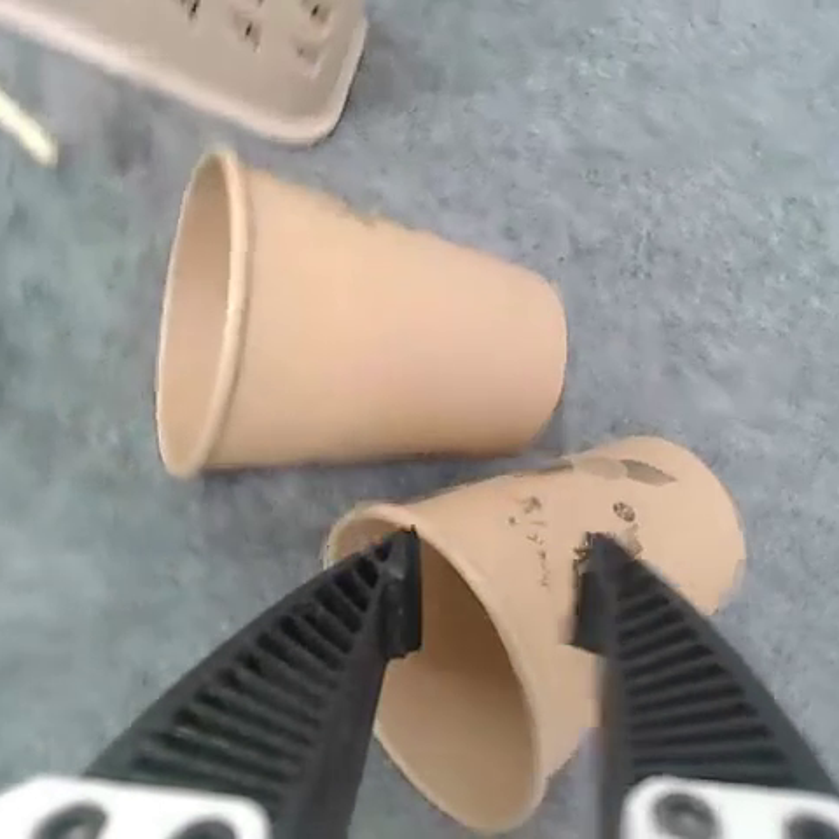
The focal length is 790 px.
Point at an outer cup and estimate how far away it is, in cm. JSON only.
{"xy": [332, 332], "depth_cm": 16.2}
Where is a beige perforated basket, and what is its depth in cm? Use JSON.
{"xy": [270, 65], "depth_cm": 22.2}
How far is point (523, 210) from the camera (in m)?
0.280
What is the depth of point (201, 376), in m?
0.198
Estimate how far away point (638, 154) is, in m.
0.315
